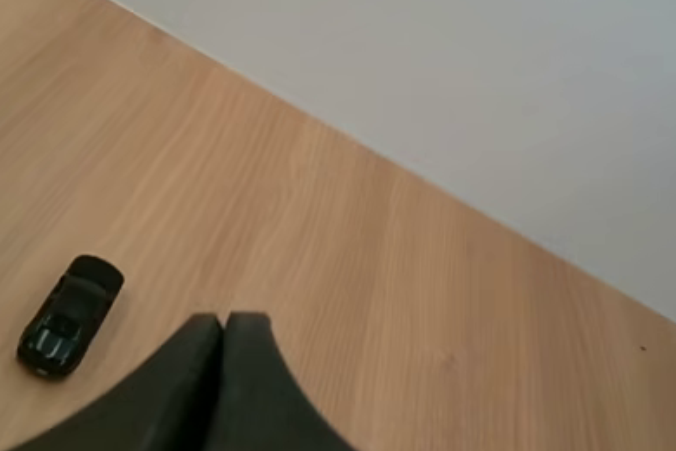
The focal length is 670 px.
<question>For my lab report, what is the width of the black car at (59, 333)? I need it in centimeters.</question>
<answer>3</answer>
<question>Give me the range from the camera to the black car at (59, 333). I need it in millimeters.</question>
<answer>293</answer>
